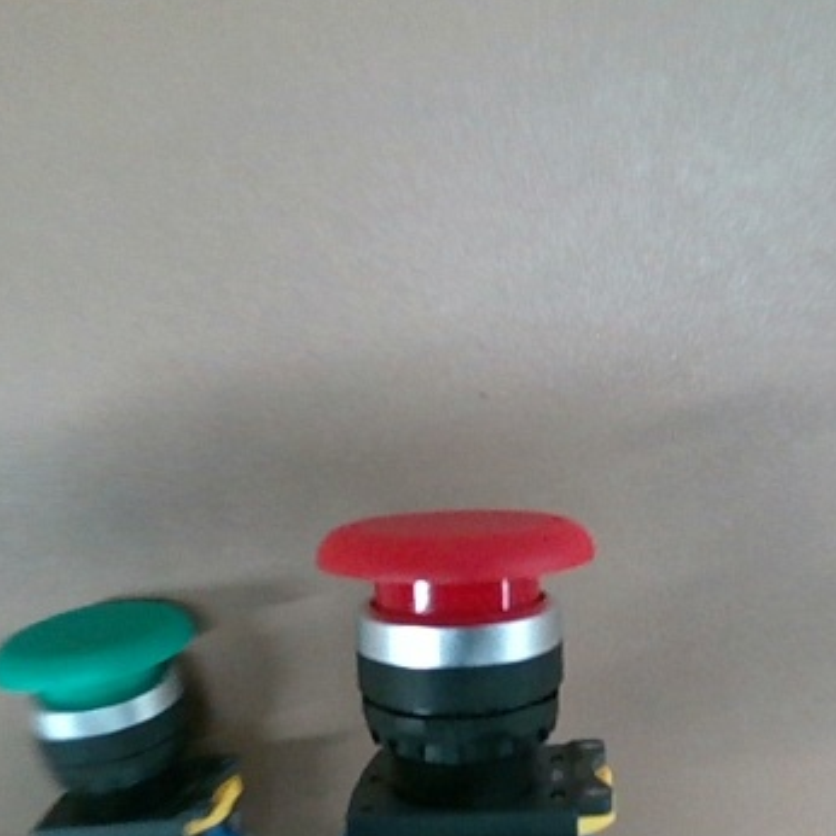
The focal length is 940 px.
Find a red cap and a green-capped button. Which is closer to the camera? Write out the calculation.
Red cap: pixel (448, 569), depth ≈ 12.7 cm
Green-capped button: pixel (93, 655), depth ≈ 18.4 cm
Compare the depths: 12.7 < 18.4
Closer to the camera: red cap
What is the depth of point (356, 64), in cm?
18.3
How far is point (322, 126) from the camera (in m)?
0.186
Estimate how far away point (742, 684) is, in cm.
21.5
